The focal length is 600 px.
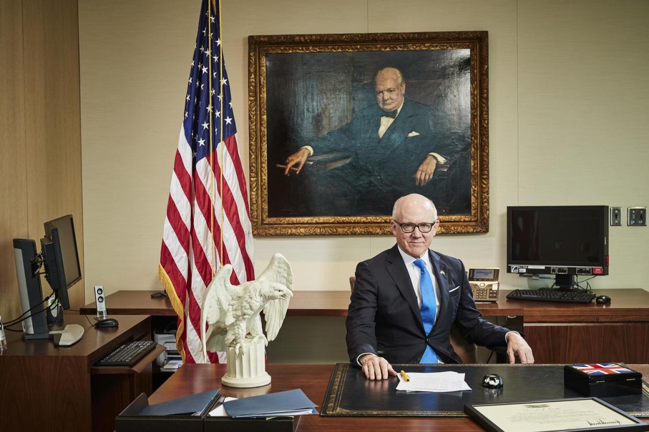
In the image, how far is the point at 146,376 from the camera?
3100mm

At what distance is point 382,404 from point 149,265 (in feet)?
8.98

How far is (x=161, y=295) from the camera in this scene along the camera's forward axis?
3873 mm

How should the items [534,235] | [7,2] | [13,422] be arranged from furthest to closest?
1. [534,235]
2. [7,2]
3. [13,422]

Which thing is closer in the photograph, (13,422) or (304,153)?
(13,422)

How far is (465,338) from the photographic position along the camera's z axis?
2.73 m

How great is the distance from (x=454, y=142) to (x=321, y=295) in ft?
4.40

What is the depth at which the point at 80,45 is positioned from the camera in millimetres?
4109

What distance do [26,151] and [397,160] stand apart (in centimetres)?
226

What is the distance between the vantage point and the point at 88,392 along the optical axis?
2.56 m

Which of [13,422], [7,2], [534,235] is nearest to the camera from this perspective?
[13,422]

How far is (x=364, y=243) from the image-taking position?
161 inches

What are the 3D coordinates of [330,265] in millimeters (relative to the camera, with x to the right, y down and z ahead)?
(41, 341, 4113)

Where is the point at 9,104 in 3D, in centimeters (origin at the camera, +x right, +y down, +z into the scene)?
(-168, -60, 321)

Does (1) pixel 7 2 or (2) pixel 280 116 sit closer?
(1) pixel 7 2

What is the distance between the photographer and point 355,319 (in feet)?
8.47

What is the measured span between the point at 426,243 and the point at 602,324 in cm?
141

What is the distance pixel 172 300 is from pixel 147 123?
1373mm

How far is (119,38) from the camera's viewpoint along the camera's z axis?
4.10 m

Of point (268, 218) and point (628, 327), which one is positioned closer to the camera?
point (628, 327)

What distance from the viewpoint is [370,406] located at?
1770 millimetres

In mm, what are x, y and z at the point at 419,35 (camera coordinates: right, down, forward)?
(630, -1192, 3979)

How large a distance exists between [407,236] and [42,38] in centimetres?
252
